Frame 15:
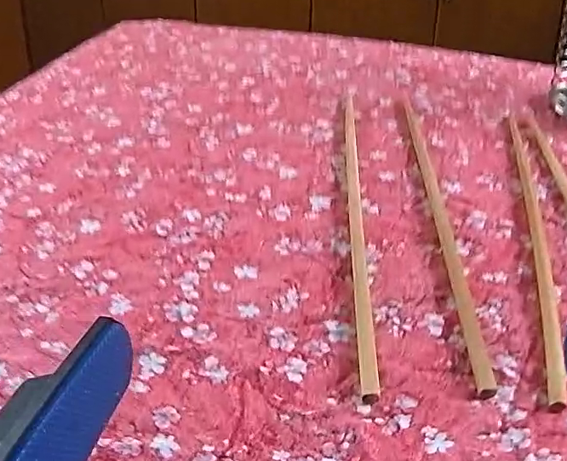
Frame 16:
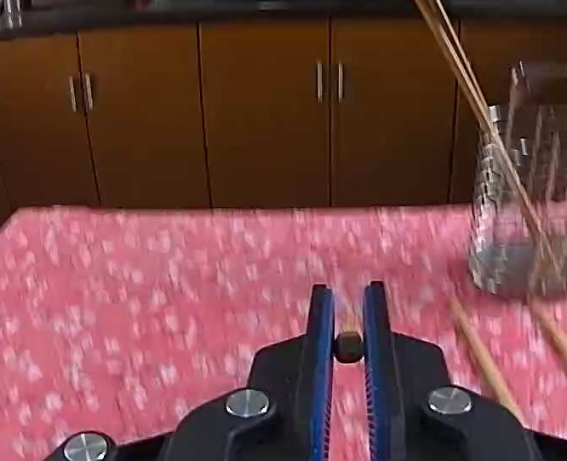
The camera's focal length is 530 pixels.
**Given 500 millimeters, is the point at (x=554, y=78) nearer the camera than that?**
Yep.

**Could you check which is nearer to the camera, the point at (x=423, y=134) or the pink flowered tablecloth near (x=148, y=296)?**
The pink flowered tablecloth near (x=148, y=296) is closer.

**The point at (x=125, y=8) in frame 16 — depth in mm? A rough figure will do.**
That's 1455 millimeters.

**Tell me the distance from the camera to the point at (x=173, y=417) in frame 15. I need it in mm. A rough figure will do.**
It's about 174 millimeters away.

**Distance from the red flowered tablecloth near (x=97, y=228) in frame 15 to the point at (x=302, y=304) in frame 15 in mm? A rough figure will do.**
I'd say 115 millimeters.

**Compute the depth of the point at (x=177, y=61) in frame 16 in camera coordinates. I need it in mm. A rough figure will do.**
Roughly 1425 millimeters.

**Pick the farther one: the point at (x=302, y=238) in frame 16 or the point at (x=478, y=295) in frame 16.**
The point at (x=302, y=238) in frame 16 sits farther back.

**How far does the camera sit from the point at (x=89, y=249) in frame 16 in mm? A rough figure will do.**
Approximately 471 millimeters.

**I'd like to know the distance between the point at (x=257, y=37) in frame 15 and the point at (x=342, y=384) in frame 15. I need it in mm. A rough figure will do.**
Around 413 millimeters, point to point.

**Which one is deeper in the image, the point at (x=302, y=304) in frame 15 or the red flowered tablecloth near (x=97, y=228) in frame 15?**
The red flowered tablecloth near (x=97, y=228) in frame 15 is more distant.

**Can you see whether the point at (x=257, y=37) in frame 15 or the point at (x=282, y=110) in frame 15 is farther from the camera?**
the point at (x=257, y=37) in frame 15

